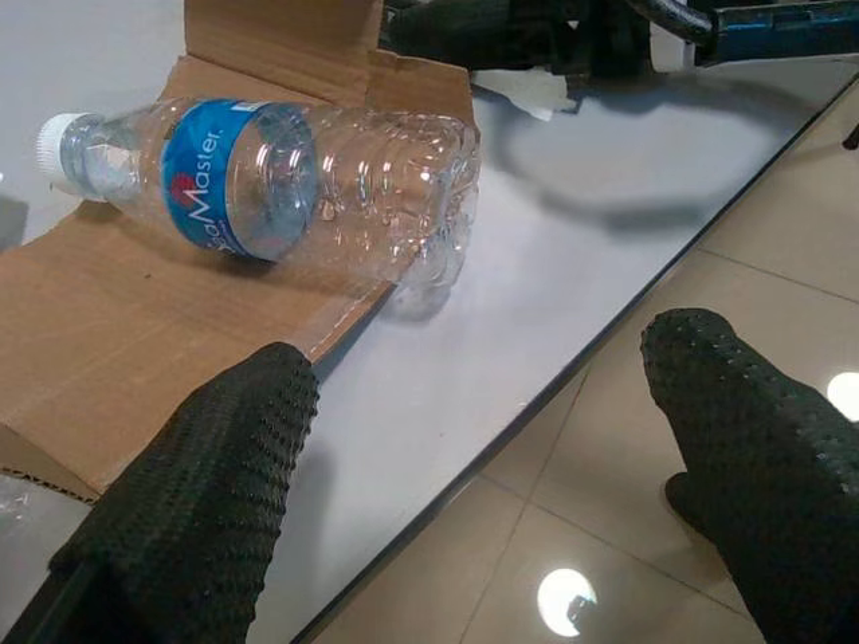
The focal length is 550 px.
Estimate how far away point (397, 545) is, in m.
0.157
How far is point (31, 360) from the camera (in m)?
0.170
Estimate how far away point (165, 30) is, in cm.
28.3
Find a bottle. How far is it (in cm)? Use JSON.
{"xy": [365, 193], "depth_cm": 16.3}
